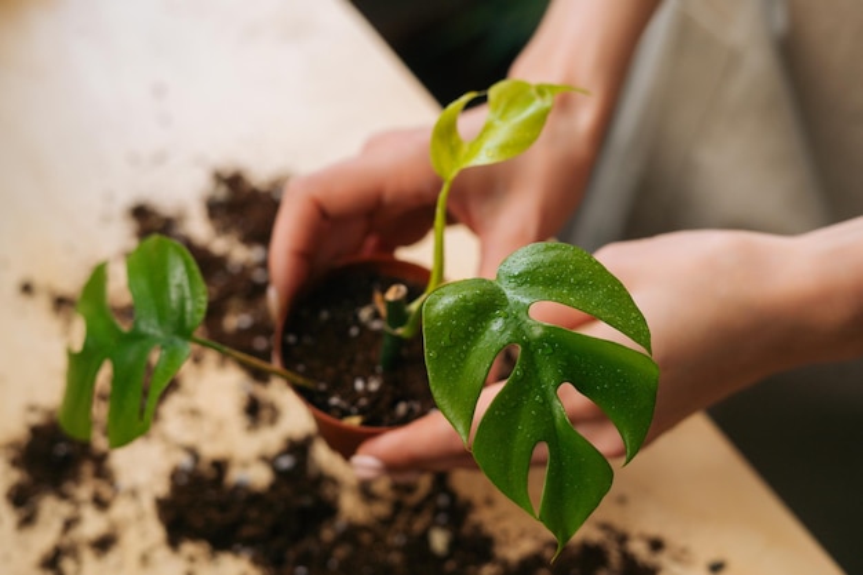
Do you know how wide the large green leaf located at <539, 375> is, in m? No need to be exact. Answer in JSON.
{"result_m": 0.10}
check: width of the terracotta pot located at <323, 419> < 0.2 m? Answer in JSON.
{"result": true}
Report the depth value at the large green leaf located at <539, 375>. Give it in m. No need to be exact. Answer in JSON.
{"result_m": 0.44}
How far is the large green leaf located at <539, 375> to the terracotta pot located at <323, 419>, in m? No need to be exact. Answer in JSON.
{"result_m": 0.18}
